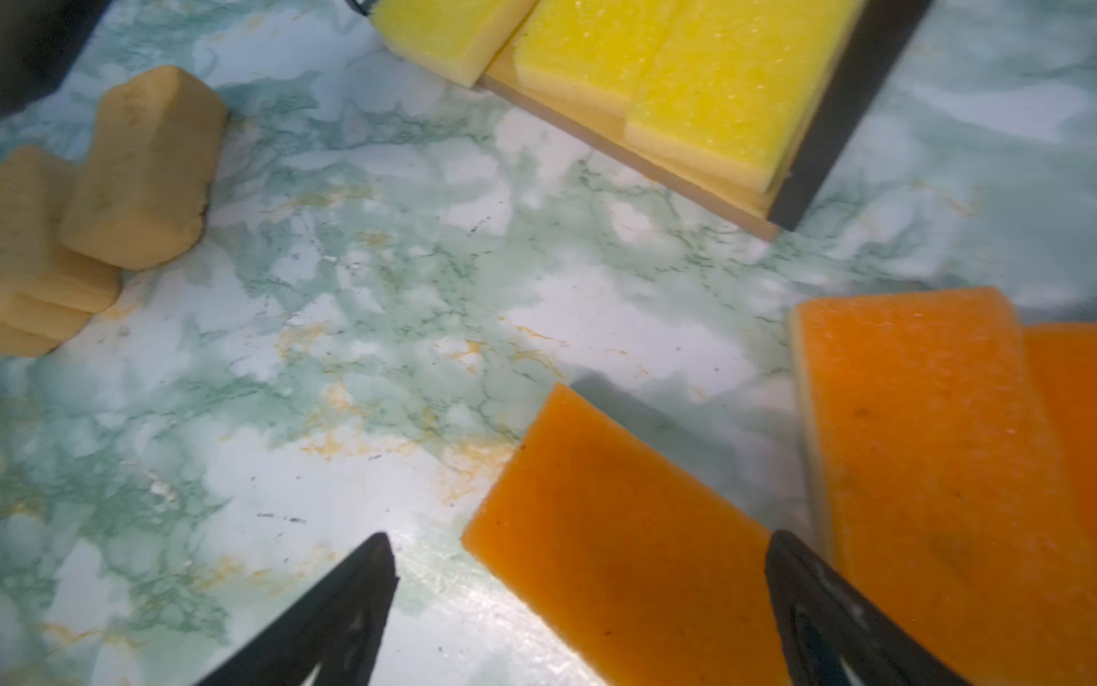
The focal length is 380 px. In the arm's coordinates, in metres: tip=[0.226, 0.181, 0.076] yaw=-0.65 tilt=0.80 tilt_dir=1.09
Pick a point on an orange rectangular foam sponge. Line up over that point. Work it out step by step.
Orange rectangular foam sponge: at (626, 553)
Going straight down, the gripper lands at: (597, 523)
Error right in the image ≈ 0.010 m
Error up in the image ≈ -0.010 m
Image right, in the arm's axes = (cos(yaw), sin(yaw)) = (cos(-0.65), sin(-0.65)) = (0.796, -0.605)
Image up, in the arm's axes = (-sin(yaw), cos(yaw)) = (0.605, 0.796)
Move = error right × image right + error up × image up = 0.010 × (0.796, -0.605) + (-0.010) × (0.605, 0.796) = (0.002, -0.014) m
Goal = tip + move = (0.226, 0.181) + (0.002, -0.014) = (0.228, 0.167) m
Distance to move = √(0.002² + (-0.014)²) = 0.014 m
Lined up already (within 0.02 m)? 0.014 < 0.02, so yes
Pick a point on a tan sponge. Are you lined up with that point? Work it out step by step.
Tan sponge: at (135, 220)
Going straight down, the gripper lands at: (597, 523)
Error right in the image ≈ -0.251 m
Error up in the image ≈ 0.141 m
Image right, in the arm's axes = (cos(yaw), sin(yaw)) = (cos(-0.65), sin(-0.65)) = (0.796, -0.605)
Image up, in the arm's axes = (-sin(yaw), cos(yaw)) = (0.605, 0.796)
Move = error right × image right + error up × image up = -0.251 × (0.796, -0.605) + 0.141 × (0.605, 0.796) = (-0.114, 0.264) m
Goal = tip + move = (0.226, 0.181) + (-0.114, 0.264) = (0.112, 0.445) m
Distance to move = √((-0.114)² + 0.264²) = 0.288 m
Lined up (within 0.02 m)? 0.288 ≥ 0.02, so no
